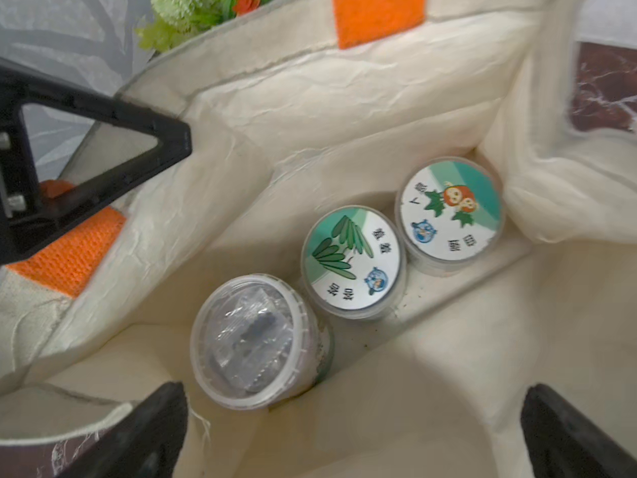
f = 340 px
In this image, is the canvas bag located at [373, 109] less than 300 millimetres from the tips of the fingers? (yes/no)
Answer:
Yes
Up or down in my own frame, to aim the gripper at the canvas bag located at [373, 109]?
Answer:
Up
